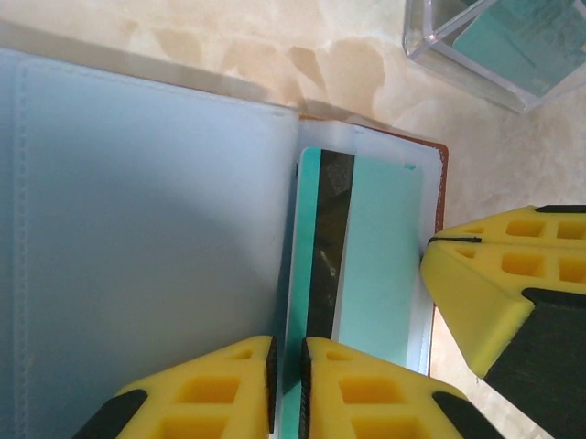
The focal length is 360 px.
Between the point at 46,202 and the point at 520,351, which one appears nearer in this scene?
the point at 46,202

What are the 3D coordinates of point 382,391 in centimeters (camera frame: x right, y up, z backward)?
(1.9, -3.4, -7.2)

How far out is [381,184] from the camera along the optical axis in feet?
0.34

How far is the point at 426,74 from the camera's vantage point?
0.445ft

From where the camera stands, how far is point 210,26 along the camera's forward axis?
3.31 inches

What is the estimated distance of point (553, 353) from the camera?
9.0cm

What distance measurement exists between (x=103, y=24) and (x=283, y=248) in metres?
0.06

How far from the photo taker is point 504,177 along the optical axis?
0.18 m

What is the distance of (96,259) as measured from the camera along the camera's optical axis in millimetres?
67

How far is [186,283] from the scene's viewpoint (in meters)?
0.08

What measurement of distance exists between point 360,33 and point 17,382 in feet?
0.40

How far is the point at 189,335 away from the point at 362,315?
0.05m

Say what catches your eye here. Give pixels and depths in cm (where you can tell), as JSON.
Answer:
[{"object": "teal card", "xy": [380, 256], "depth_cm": 10.9}, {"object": "open card holder", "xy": [137, 228], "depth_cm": 7.0}, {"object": "clear box", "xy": [485, 54]}]

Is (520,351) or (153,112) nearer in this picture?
(153,112)

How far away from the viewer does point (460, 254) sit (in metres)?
0.11

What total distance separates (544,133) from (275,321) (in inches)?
8.25

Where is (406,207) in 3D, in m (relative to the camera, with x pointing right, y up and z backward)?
(0.038, 0.005, -0.114)

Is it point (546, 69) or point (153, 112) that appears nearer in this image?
point (153, 112)
